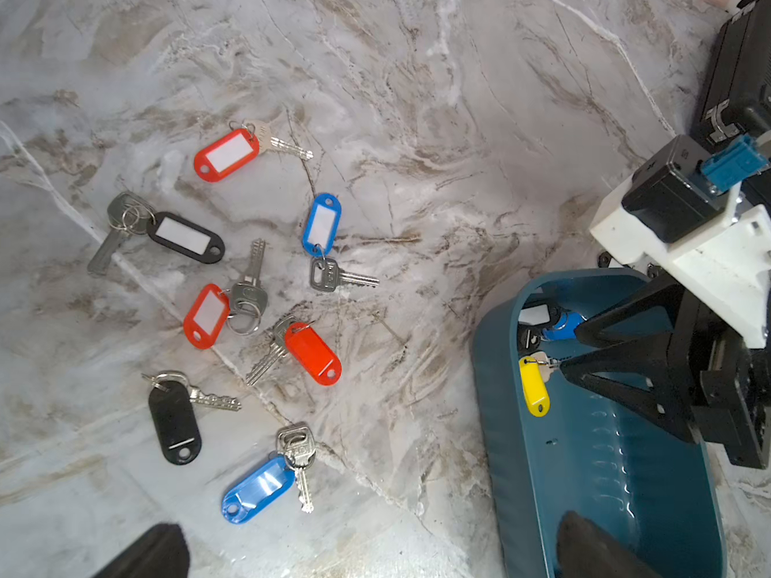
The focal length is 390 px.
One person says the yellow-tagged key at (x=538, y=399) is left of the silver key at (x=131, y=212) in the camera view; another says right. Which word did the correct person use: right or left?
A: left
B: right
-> B
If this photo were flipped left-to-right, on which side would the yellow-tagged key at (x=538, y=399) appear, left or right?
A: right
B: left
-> B
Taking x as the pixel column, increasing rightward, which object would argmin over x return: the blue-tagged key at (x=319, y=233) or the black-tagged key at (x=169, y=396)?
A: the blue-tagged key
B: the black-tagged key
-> B
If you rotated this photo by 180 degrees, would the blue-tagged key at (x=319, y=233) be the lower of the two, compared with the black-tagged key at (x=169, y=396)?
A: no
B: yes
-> B
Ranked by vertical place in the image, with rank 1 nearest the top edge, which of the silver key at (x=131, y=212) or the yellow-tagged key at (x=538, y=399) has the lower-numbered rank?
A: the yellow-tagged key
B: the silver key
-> B
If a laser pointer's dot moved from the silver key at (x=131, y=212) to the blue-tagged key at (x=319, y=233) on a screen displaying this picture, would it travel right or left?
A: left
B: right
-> B
